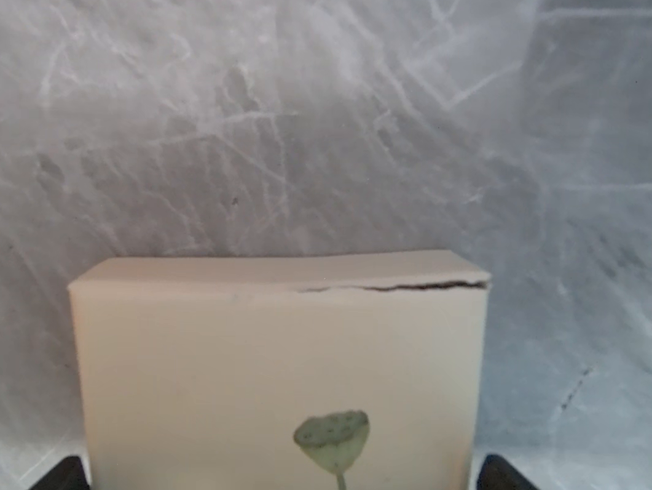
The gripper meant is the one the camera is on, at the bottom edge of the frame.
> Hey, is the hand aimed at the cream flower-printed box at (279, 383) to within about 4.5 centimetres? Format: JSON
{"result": true}
